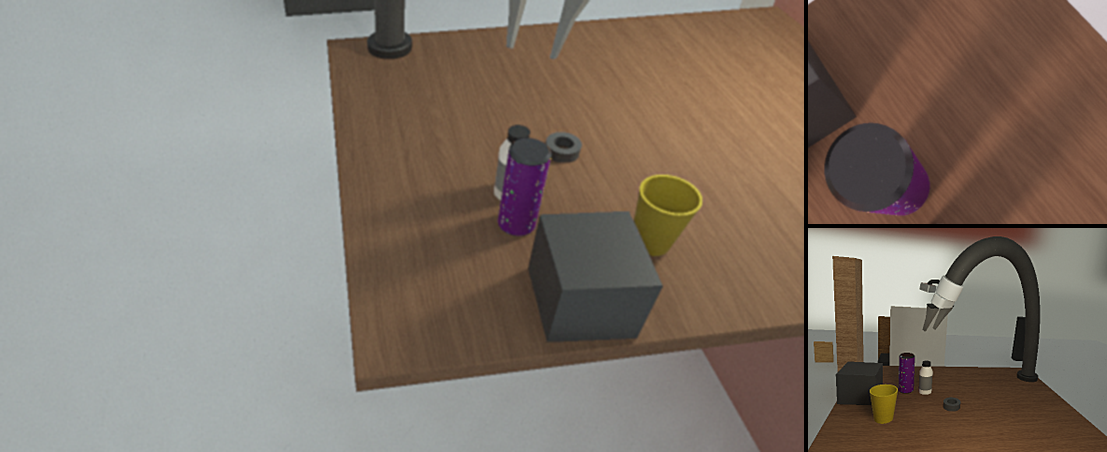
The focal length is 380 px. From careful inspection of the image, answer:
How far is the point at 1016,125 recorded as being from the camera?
358 mm

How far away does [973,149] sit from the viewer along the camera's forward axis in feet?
1.153

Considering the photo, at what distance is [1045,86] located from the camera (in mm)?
369

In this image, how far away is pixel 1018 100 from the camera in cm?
36.5

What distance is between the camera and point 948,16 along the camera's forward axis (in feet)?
1.282

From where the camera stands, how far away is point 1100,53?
14.89 inches
